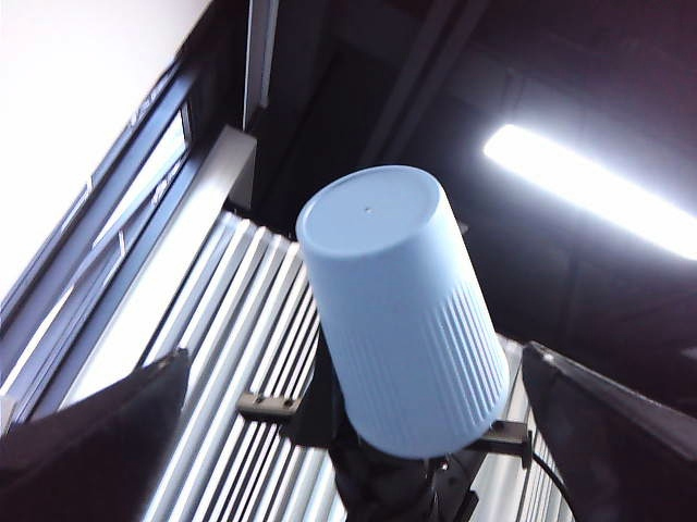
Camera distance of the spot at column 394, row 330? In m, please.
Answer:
0.242 meters
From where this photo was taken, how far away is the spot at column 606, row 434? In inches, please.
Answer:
3.8 inches
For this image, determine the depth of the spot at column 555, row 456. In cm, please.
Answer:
11.5 centimeters
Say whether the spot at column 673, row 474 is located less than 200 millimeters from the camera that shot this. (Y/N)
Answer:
Y
